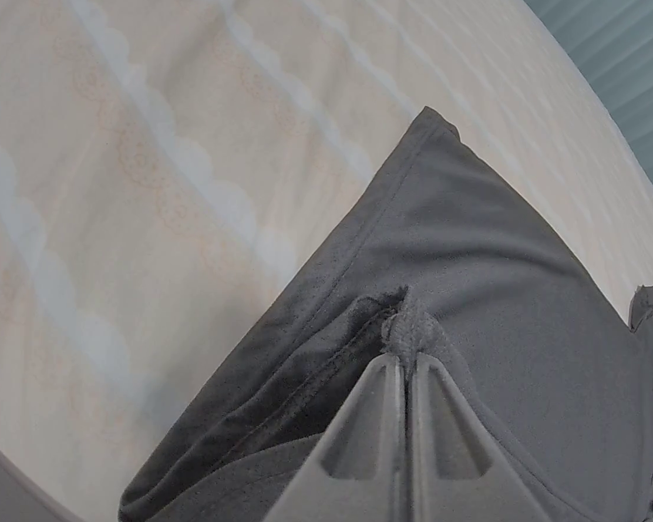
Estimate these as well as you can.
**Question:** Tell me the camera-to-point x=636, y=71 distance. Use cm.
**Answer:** 71.6

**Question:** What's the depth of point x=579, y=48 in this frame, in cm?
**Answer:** 82.8

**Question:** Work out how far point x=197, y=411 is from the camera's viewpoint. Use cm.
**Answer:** 11.0

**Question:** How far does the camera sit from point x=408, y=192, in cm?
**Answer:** 18.0

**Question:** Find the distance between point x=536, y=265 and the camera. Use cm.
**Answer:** 21.1

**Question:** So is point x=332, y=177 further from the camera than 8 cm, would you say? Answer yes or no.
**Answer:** Yes.

